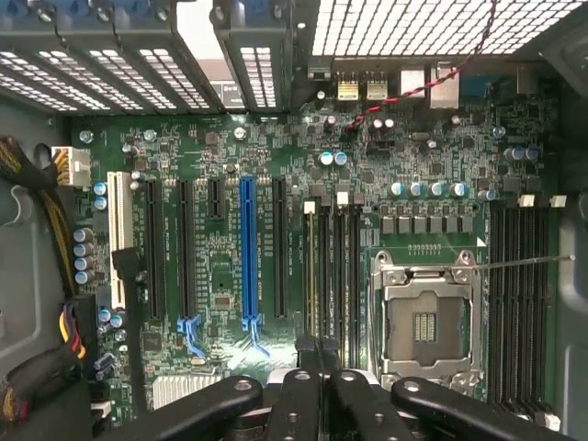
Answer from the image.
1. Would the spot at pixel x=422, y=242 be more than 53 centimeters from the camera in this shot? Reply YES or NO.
NO
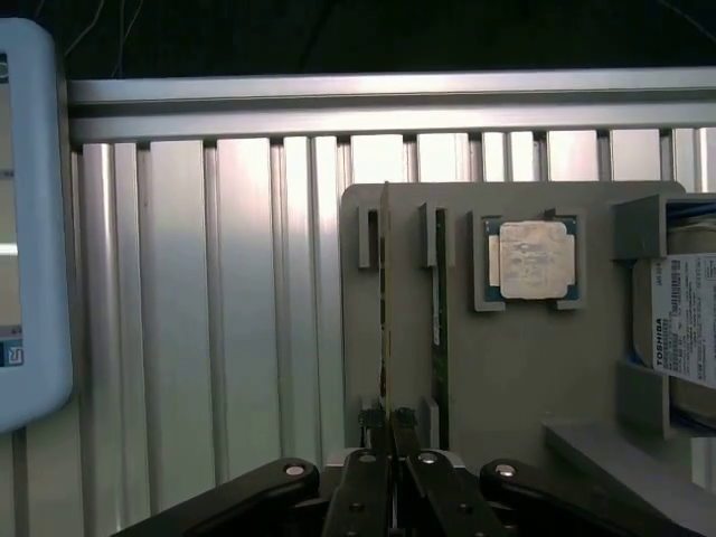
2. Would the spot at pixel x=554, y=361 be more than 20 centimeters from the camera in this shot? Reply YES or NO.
YES
